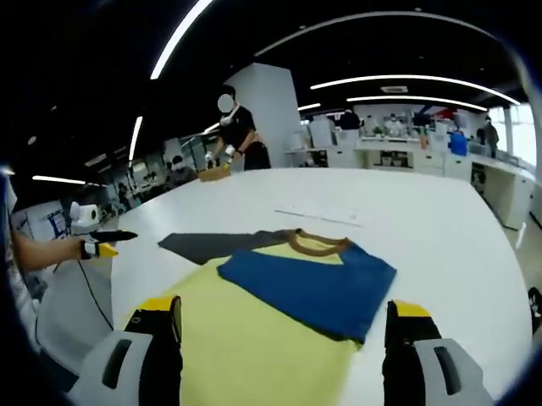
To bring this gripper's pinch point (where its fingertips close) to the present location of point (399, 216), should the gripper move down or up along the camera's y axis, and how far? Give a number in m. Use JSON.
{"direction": "up", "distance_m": 0.061}

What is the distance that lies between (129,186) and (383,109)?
8.220 m

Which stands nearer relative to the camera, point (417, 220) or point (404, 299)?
point (404, 299)

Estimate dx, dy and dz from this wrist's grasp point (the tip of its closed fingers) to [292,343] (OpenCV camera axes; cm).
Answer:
(0.4, 10.0, 5.5)

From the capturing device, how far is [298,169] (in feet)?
3.825

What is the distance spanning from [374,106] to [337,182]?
6.136m

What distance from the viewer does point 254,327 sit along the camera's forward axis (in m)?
0.212

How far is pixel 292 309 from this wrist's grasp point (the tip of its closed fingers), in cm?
12.4

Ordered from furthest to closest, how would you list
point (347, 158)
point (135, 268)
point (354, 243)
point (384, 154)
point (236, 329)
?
point (384, 154)
point (347, 158)
point (135, 268)
point (354, 243)
point (236, 329)

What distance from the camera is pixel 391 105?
14.010 ft

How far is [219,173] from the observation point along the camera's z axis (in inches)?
55.61

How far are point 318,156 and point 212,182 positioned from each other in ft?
5.982

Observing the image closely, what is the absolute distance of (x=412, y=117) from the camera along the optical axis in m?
3.849

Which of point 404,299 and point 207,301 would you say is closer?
point 404,299

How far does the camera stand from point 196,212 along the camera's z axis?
73.5 cm

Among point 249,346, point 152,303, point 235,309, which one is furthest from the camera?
point 235,309

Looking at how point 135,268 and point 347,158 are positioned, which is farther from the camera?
point 347,158

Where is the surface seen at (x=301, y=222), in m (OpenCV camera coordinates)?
(0.057, 0.011, 0.479)

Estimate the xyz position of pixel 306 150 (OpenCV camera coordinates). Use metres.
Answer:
(0.389, -0.998, 2.486)

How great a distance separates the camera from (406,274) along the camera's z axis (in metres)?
0.235

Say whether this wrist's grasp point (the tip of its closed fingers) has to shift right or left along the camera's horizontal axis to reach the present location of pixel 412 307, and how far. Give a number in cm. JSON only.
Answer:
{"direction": "right", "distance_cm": 6.7}

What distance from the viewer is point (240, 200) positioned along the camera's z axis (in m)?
0.771

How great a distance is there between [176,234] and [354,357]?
0.618m

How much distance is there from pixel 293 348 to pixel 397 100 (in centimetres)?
682.3

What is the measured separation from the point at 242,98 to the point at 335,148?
192.9 centimetres

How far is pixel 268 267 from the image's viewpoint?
32.2 centimetres

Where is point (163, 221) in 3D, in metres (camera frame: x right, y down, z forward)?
(-0.560, 0.015, 0.733)
